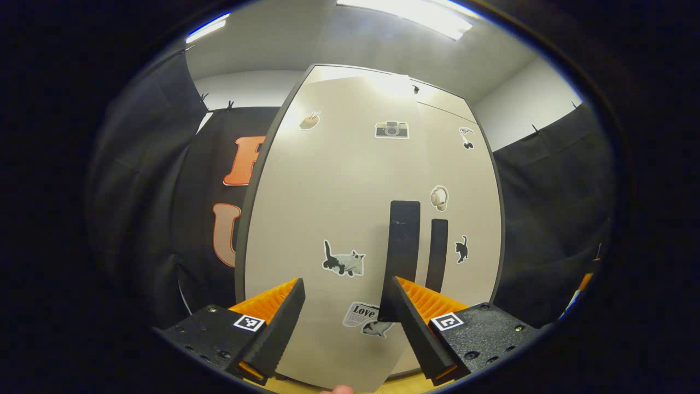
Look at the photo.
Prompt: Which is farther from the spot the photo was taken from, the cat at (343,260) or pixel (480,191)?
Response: pixel (480,191)

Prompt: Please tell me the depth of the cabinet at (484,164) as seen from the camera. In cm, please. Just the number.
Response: 32.2

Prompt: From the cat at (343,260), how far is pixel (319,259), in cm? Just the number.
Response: 3.3

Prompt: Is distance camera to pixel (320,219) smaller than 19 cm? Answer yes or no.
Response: No

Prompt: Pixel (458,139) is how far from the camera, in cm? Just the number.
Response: 32.8

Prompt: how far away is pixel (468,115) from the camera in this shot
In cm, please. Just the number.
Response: 36.7

